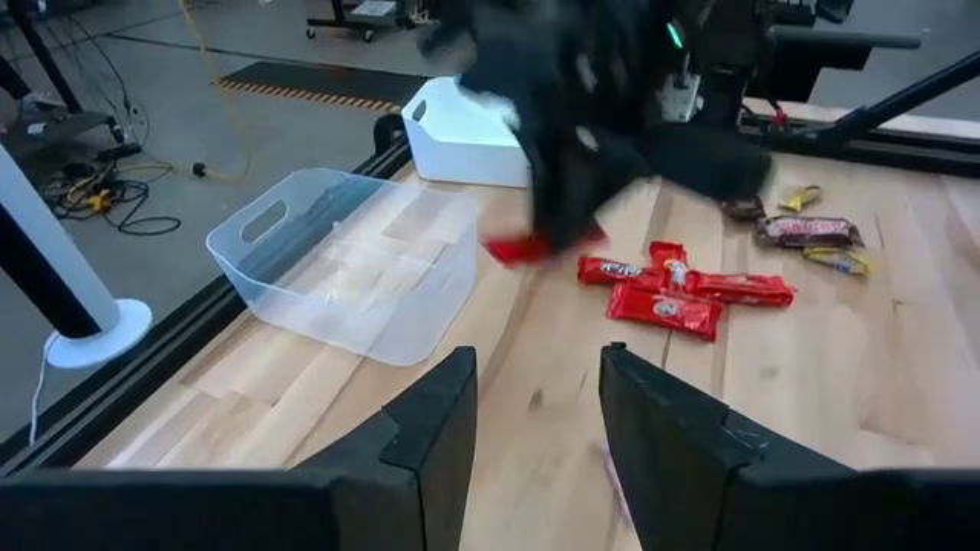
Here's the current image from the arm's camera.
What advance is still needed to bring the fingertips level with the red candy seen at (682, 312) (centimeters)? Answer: ~27.8 cm
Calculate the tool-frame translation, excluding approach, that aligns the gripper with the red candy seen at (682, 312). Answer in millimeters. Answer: right 144 mm, down 109 mm
